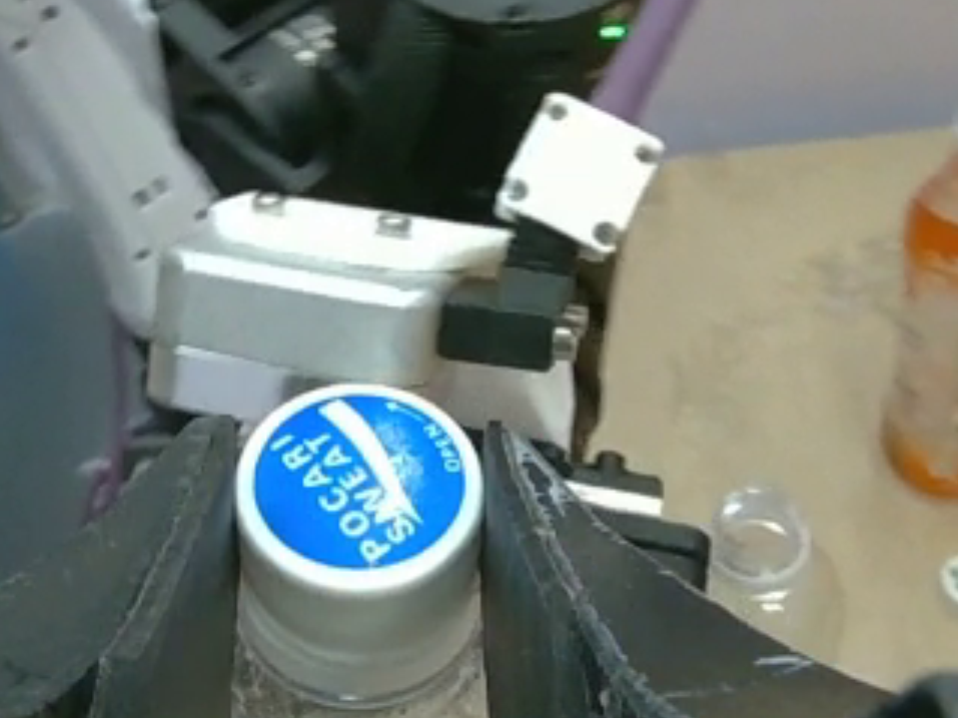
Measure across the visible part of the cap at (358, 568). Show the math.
Physical size ≈ 3.6 cm
Edge pixels: (358, 386), (358, 704)
Size in pixels = 704 - 386 = 318 px
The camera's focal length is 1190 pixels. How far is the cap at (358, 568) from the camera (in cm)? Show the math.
Depth = focal length * physical size / size in pixels = 1190 * 3.6 / 318 = 13.5 cm
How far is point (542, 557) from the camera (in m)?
0.10
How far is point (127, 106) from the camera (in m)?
0.52
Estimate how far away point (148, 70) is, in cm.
33.1
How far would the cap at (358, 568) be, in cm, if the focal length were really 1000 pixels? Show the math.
Depth = focal length * physical size / size in pixels = 1000 * 3.6 / 318 = 11.3 cm
